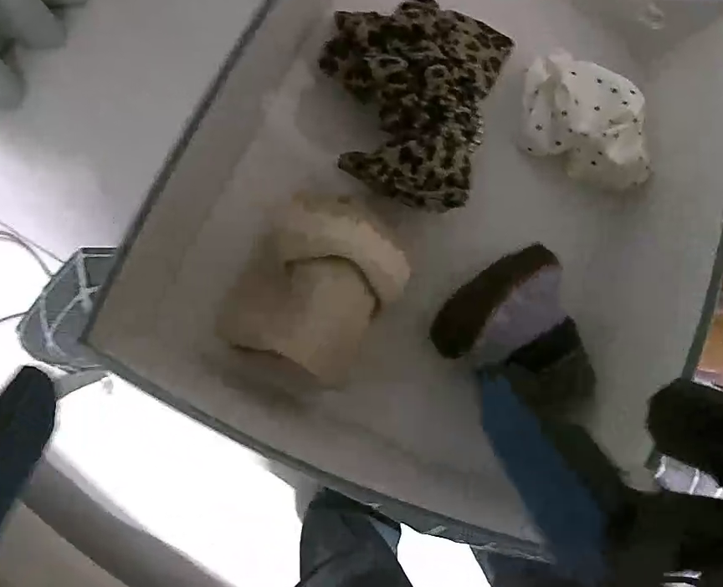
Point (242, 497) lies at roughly 759 millimetres from the camera.
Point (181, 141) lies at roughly 130 millimetres from the camera.
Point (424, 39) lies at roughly 204 millimetres from the camera.
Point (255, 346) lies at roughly 182 millimetres from the camera.
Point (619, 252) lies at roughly 249 millimetres from the camera.
